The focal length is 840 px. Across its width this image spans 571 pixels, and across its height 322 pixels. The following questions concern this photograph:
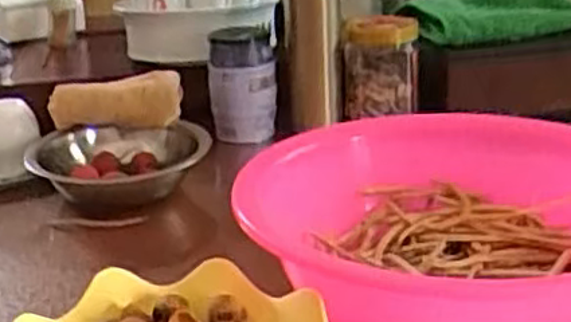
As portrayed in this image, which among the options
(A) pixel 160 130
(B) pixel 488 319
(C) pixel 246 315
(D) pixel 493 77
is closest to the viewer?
(B) pixel 488 319

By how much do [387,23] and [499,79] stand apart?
15.5 centimetres

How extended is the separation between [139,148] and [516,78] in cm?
47.9

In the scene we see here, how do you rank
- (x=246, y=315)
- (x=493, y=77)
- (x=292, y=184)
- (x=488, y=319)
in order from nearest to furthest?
(x=488, y=319)
(x=246, y=315)
(x=292, y=184)
(x=493, y=77)

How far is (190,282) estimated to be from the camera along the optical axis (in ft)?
1.955

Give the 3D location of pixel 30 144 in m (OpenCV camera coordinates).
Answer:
(-0.294, -0.018, 0.945)

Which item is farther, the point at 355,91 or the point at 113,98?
the point at 355,91

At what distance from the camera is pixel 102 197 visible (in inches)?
34.50

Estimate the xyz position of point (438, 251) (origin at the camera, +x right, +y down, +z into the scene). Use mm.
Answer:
(120, 71, 697)

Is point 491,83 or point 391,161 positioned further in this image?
point 491,83

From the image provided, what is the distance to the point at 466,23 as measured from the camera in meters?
1.093

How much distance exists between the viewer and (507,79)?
1.088 metres

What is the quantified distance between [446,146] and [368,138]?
0.069 m

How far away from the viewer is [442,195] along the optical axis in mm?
770

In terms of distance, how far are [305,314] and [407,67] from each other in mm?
583

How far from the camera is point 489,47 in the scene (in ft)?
3.492

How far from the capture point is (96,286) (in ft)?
1.935

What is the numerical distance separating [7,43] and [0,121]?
438 mm

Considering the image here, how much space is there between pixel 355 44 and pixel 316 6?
2.81 inches

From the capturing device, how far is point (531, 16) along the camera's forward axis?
1.122 m

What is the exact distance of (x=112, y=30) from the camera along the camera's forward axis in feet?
4.622

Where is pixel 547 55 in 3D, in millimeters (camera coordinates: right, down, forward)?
(316, -130, 1072)

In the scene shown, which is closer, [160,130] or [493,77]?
[160,130]
